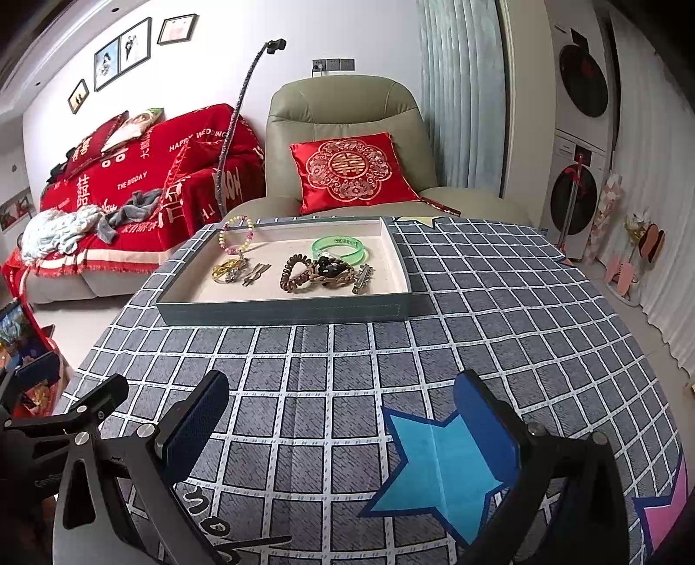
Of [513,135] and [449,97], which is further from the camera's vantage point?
[449,97]

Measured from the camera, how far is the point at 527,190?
0.90 metres

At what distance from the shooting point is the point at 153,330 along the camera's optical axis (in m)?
0.28

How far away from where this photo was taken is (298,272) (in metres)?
0.35

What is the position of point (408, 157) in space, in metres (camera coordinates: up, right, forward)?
(0.614, 0.301, 1.042)

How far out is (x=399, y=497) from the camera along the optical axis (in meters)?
0.14

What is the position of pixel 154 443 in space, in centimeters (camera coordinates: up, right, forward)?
(-4.4, -5.6, 5.7)

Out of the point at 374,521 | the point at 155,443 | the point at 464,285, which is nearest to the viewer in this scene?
the point at 155,443

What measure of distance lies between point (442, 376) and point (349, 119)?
3.913 ft

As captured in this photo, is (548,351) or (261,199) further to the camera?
(261,199)

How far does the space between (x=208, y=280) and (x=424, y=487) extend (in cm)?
35.8

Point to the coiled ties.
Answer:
[317, 270]

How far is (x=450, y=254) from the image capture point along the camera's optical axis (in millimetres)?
386

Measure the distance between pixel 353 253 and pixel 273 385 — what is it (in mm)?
208

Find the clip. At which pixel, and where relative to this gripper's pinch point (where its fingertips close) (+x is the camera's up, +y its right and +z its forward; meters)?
(363, 278), offset (0.058, 0.027, 0.198)

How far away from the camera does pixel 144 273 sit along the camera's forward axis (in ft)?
3.12

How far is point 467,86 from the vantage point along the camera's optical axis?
0.76 metres

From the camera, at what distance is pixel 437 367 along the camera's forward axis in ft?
0.73

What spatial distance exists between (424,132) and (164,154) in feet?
4.88
